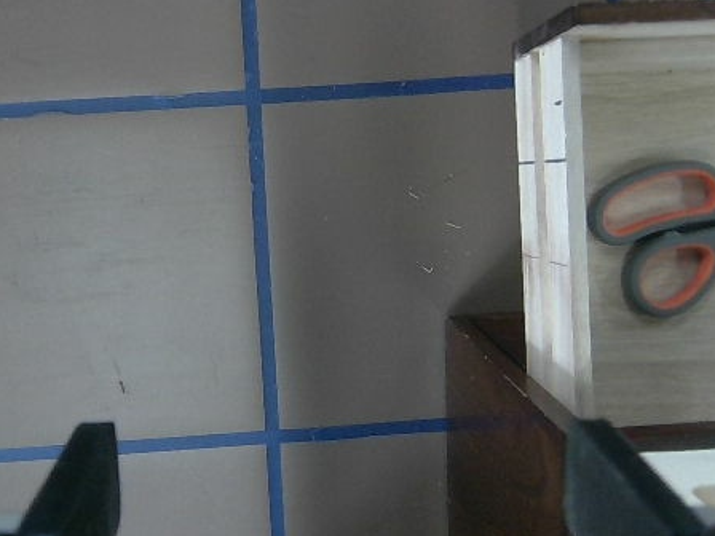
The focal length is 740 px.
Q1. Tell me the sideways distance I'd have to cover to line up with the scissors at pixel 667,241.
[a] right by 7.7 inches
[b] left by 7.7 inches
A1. [a]

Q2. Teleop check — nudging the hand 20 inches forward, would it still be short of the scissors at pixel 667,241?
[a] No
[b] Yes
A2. [a]

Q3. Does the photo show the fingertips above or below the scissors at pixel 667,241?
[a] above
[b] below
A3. [b]

